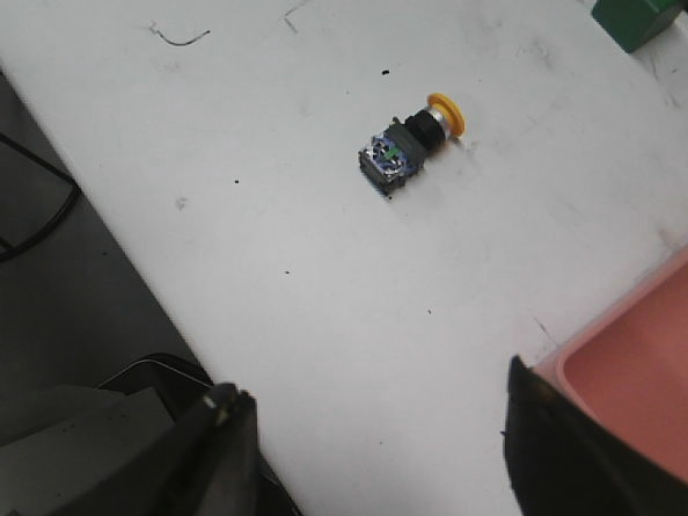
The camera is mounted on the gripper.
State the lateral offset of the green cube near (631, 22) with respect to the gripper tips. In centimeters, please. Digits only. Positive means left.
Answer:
-19.9
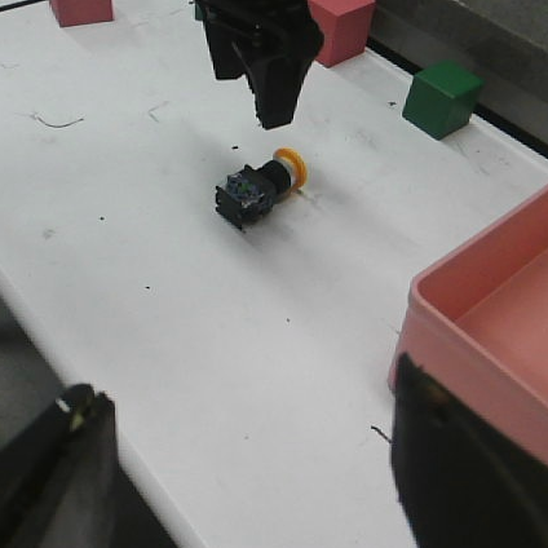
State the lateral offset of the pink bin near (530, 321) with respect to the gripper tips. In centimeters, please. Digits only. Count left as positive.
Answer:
-21.4
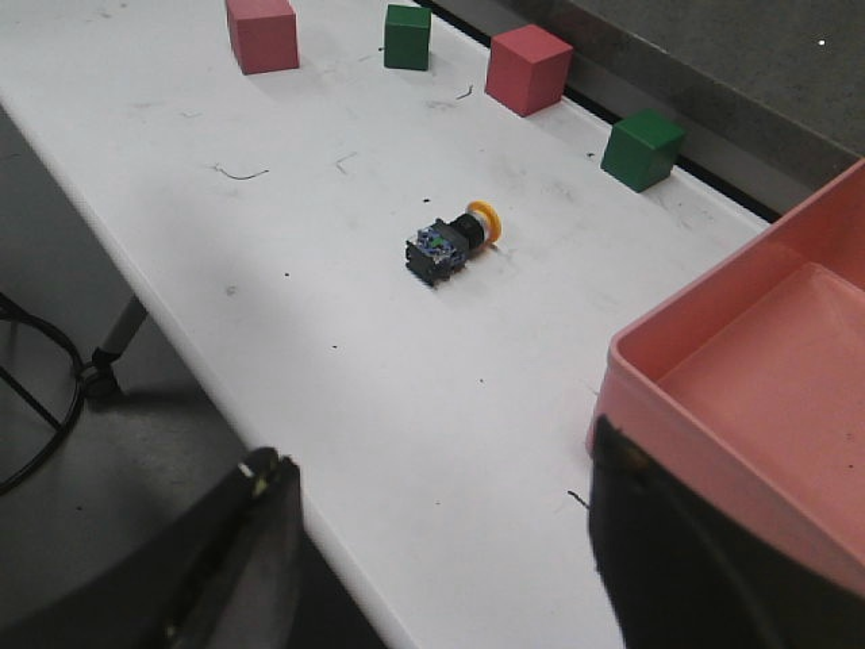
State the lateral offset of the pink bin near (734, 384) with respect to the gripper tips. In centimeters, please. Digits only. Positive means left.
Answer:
-21.4
